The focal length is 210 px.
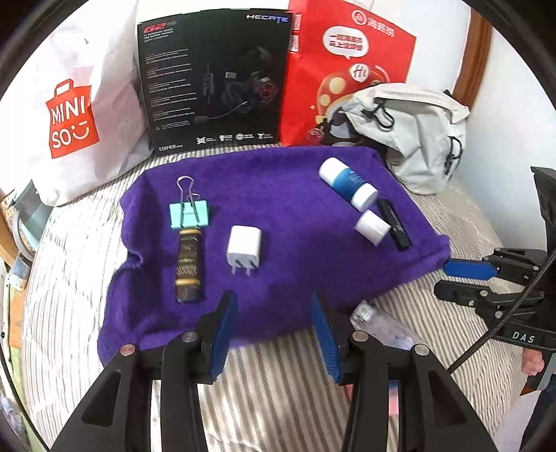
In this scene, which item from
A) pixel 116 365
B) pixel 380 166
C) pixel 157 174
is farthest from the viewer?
pixel 380 166

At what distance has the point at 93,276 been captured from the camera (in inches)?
6.91

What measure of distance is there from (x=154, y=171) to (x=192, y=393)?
9.89 inches

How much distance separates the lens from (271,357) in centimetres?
15.7

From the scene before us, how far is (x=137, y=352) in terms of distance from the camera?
0.063 metres

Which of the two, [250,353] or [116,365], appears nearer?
[116,365]

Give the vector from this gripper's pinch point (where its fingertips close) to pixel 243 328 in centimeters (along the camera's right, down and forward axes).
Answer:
(-2.5, 3.5, 2.9)

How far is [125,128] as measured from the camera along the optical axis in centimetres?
21.7

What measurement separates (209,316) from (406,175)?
13.91 inches

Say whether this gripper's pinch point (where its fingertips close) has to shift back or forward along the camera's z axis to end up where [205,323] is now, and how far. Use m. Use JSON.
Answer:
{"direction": "back", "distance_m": 0.043}

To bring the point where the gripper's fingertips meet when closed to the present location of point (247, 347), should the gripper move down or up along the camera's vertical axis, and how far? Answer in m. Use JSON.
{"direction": "down", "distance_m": 0.053}

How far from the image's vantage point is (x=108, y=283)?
0.175 metres

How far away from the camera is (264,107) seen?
284mm

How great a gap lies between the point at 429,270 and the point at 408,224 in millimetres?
75

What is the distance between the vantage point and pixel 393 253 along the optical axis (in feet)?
0.733

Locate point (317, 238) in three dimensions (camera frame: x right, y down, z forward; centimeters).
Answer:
(4.6, -0.3, 22.6)

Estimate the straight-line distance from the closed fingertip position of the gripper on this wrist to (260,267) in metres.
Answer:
0.071

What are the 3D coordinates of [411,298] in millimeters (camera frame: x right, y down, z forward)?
(152, 63, 196)

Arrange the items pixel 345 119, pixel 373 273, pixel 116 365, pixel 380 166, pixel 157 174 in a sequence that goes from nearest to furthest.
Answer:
pixel 116 365, pixel 373 273, pixel 157 174, pixel 380 166, pixel 345 119

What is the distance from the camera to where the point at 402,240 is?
0.735ft

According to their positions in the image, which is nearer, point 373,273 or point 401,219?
point 373,273

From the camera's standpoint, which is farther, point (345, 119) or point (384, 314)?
point (345, 119)

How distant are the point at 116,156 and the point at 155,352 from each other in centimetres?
29.6

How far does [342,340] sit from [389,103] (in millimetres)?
310

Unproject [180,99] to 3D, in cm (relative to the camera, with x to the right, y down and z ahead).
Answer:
(-13.5, -20.3, 23.5)

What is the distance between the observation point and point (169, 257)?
194mm

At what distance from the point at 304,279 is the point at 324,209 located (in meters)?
0.098
